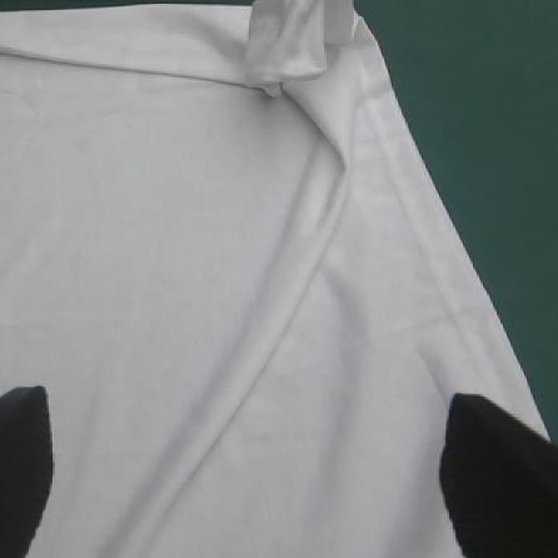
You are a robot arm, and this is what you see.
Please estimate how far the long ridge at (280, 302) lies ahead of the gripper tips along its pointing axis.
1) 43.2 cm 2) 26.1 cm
2
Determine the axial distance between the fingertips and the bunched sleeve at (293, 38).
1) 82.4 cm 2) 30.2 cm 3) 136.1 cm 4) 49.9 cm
2
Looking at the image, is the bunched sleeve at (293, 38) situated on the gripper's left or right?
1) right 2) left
1
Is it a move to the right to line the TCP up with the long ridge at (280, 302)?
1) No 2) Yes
2
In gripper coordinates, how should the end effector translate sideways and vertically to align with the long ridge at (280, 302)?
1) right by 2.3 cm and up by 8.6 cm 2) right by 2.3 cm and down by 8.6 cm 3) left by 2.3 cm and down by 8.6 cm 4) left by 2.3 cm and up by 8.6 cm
2
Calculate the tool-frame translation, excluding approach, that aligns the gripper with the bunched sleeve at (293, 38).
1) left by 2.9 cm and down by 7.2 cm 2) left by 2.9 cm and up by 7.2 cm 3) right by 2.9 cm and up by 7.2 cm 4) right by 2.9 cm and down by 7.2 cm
3
